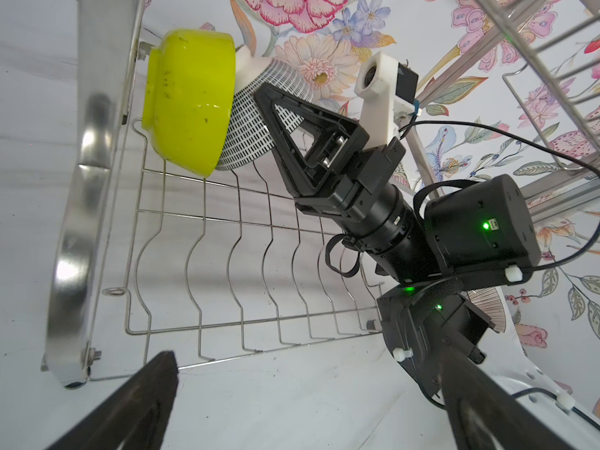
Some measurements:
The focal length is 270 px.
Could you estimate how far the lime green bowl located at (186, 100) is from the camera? 18.7 cm
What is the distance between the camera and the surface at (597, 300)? 56.1 cm
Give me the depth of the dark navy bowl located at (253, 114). 20.2 cm
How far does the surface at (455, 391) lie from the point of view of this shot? 8.7 cm
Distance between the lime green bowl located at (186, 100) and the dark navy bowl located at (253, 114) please 4.5 cm
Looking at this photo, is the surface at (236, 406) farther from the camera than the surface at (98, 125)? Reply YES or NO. YES
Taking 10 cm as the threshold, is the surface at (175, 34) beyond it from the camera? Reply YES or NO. YES
